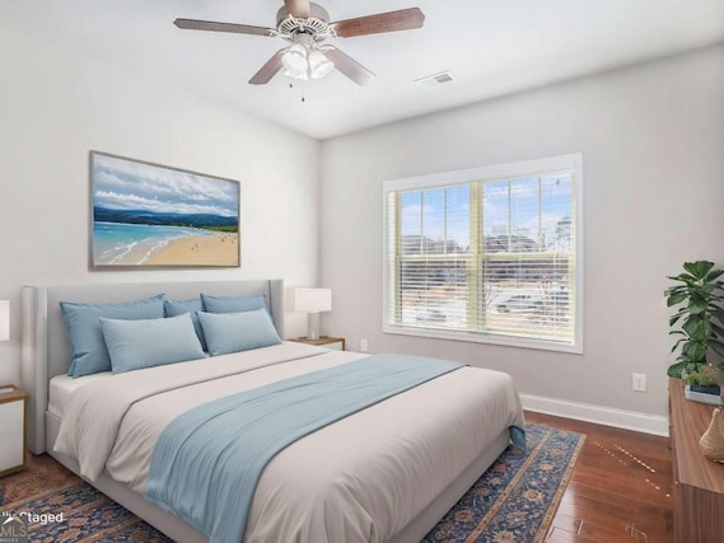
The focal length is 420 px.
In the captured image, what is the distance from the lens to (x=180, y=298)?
3.62m

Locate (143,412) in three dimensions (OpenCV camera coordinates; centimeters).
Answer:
(-107, 69, 205)

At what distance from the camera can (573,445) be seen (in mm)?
3030

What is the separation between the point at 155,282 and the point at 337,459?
2604 mm

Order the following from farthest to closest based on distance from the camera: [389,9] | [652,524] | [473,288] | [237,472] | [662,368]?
[473,288] → [662,368] → [389,9] → [652,524] → [237,472]

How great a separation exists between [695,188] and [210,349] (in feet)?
12.4

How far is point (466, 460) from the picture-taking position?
7.08 feet

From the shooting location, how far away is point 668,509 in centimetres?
224

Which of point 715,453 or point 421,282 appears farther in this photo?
point 421,282

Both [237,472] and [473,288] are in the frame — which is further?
[473,288]

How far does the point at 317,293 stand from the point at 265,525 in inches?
128

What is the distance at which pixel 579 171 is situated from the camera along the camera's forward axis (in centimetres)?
354

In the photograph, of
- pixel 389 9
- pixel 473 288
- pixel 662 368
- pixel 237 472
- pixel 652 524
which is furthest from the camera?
pixel 473 288

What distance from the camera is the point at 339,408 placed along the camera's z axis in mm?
1998

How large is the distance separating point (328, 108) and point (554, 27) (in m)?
2.08

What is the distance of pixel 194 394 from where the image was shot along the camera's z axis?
2231 mm

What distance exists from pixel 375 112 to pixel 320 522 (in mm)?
3817

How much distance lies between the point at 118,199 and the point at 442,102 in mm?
2949

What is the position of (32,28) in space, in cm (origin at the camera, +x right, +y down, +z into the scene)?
(-216, -159, 274)

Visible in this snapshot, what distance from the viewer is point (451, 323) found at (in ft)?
14.1

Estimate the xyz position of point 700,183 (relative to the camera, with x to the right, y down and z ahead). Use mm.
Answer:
(2419, -628, 3086)

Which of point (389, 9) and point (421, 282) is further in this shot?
point (421, 282)

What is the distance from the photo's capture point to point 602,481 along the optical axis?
8.32 feet
